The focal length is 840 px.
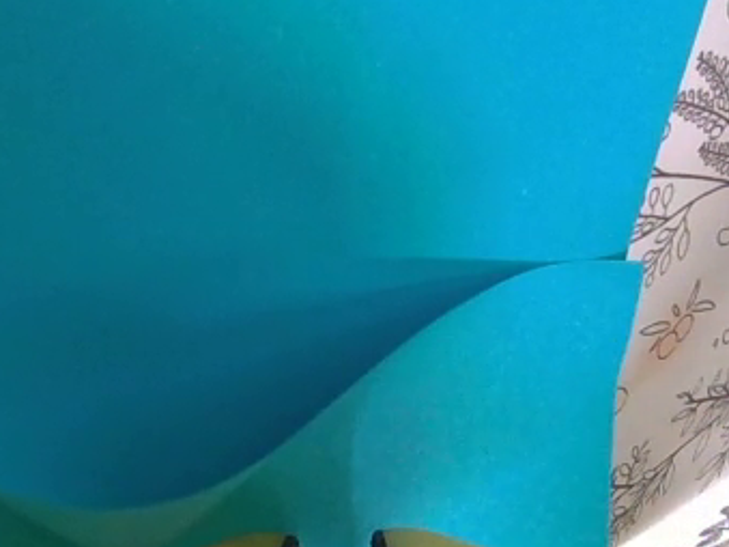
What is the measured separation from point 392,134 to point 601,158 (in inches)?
1.29

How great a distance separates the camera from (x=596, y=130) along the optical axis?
97 millimetres

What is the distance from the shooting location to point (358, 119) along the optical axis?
0.246 ft

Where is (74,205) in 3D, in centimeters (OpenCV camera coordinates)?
(-2.2, -0.5, 6.1)

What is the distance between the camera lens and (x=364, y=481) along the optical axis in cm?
9.5

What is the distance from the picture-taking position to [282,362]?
0.264 ft

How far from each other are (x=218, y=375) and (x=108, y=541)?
1.8cm

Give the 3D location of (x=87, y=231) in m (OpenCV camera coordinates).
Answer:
(-0.021, -0.003, 0.063)

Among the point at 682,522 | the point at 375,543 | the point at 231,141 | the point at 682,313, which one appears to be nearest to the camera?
the point at 231,141

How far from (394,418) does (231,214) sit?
0.03 m

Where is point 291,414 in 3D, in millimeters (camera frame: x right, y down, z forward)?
(-7, 14, 84)

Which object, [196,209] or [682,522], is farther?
[682,522]

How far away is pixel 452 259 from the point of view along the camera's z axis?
0.294ft

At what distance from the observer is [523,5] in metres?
0.08

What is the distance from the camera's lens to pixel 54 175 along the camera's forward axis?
0.194 ft

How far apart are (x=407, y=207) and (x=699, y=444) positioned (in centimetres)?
10.2

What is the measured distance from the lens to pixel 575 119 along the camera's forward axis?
9.3 centimetres

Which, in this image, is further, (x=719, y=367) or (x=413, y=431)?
(x=719, y=367)

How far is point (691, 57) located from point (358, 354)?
0.06 meters

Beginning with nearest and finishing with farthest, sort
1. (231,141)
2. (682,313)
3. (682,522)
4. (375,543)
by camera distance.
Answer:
(231,141)
(375,543)
(682,313)
(682,522)

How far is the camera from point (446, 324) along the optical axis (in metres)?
0.09

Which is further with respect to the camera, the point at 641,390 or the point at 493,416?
the point at 641,390
